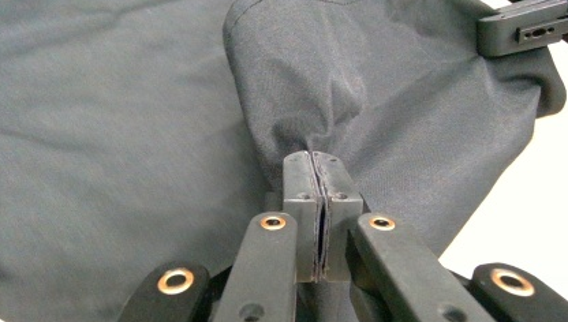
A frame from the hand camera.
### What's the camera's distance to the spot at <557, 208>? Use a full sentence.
The distance between the lens and the spot at <557, 208> is 0.193 meters.

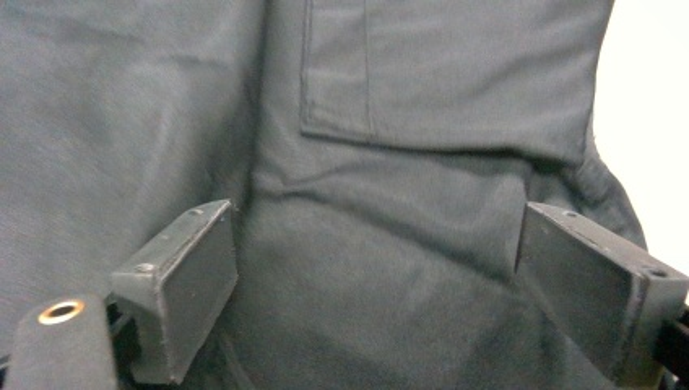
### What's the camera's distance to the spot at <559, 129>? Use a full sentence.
The distance between the lens and the spot at <559, 129> is 0.138 meters.

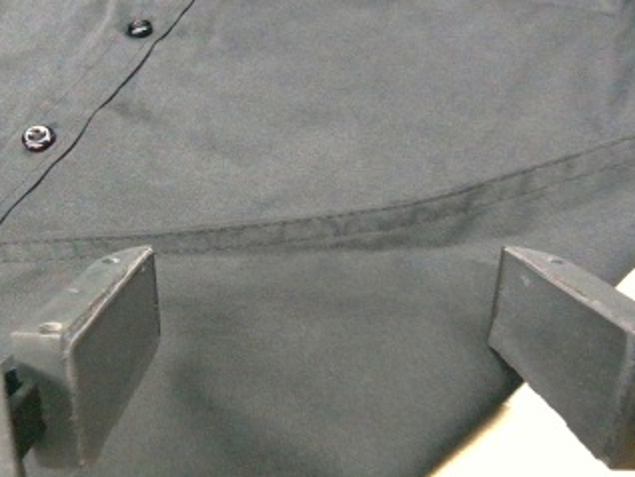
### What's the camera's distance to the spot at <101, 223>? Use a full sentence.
The distance between the lens and the spot at <101, 223> is 0.136 meters.

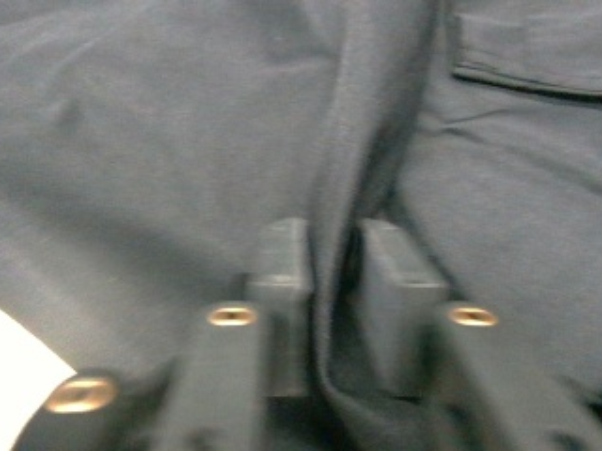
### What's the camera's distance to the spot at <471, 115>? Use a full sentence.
The distance between the lens and the spot at <471, 115> is 0.116 meters.

